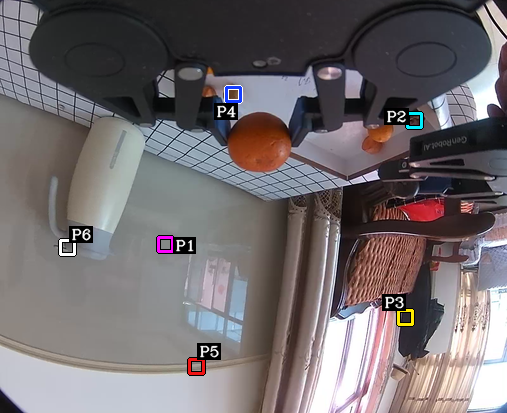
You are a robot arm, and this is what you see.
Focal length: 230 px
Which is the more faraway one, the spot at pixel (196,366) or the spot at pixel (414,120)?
Of the spot at pixel (196,366) and the spot at pixel (414,120), the more distant from the viewpoint is the spot at pixel (196,366).
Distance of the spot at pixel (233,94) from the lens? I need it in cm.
The spot at pixel (233,94) lies at roughly 28.7 cm from the camera.
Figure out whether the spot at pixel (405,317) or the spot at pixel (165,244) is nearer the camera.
The spot at pixel (165,244) and the spot at pixel (405,317) differ in depth, and the closer of them is the spot at pixel (165,244).
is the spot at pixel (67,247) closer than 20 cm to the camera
No
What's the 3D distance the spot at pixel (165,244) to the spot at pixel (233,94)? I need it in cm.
The spot at pixel (165,244) and the spot at pixel (233,94) sit about 41.1 cm from each other.
